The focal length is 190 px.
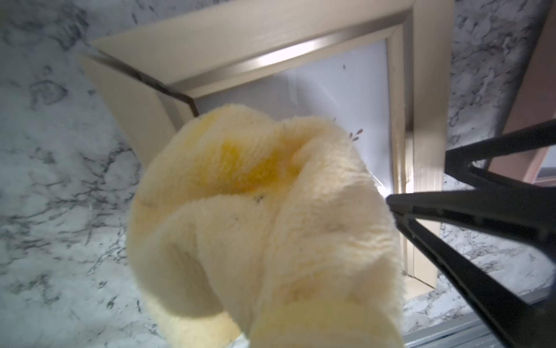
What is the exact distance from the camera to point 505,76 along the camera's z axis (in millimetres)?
124

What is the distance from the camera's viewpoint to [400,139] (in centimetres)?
11.7

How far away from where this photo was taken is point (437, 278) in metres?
0.192

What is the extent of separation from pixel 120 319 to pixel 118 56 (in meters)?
0.153

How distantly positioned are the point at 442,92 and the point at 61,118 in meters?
0.186

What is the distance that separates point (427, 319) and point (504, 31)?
0.826 ft

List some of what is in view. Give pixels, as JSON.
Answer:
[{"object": "soft pale yellow fabric cloth", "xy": [265, 216]}]

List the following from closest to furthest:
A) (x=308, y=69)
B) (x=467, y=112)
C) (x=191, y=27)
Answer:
1. (x=191, y=27)
2. (x=308, y=69)
3. (x=467, y=112)

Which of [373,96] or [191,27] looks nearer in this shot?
[191,27]

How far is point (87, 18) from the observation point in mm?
77

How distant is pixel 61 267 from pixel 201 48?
0.138 m

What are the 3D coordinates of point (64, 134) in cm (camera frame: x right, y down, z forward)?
(-9.9, -1.8, 8.9)

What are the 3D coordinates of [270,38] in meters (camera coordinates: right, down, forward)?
(-0.005, -0.055, 0.083)

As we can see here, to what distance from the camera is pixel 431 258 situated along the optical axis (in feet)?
0.294

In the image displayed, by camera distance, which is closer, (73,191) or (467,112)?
(73,191)

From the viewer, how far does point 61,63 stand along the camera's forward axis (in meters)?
0.080

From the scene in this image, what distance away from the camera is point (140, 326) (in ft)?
0.452

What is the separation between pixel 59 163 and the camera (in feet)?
0.304
